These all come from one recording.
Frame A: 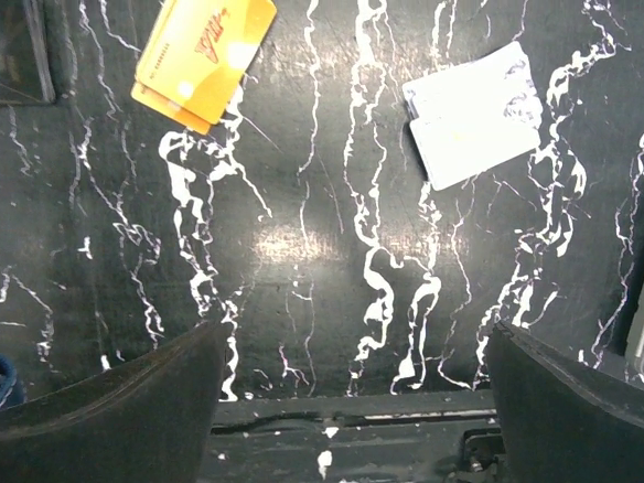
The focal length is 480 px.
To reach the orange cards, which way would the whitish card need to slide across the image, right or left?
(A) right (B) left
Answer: B
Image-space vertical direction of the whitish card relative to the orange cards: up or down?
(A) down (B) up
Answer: A
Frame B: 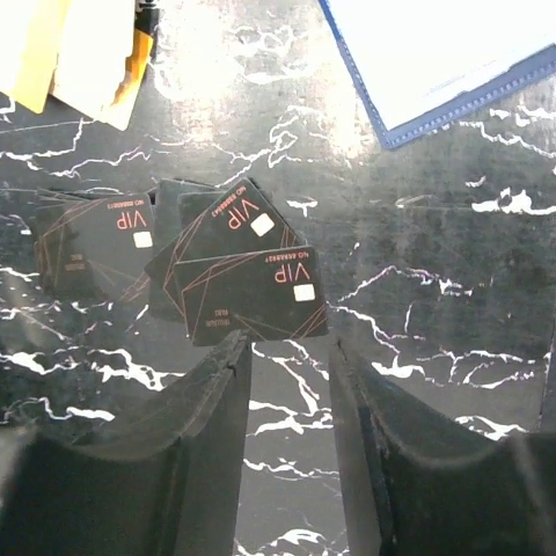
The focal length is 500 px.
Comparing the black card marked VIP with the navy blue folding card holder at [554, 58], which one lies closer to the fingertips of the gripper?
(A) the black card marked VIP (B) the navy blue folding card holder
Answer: A
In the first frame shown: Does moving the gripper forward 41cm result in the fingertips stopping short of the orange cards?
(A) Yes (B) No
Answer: B
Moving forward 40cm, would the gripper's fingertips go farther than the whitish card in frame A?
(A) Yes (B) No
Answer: A
